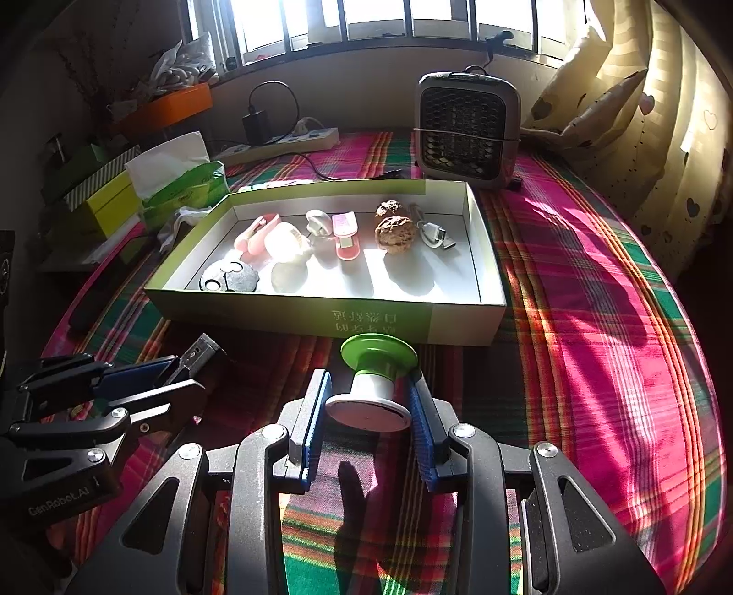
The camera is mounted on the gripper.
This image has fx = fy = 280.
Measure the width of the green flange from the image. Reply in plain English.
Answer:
The span of the green flange from edge to edge is 1.6 centimeters.
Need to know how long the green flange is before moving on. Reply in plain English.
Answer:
The overall length of the green flange works out to 3.2 centimeters.
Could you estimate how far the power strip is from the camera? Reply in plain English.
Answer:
From the lens, the power strip is about 41.6 centimeters away.
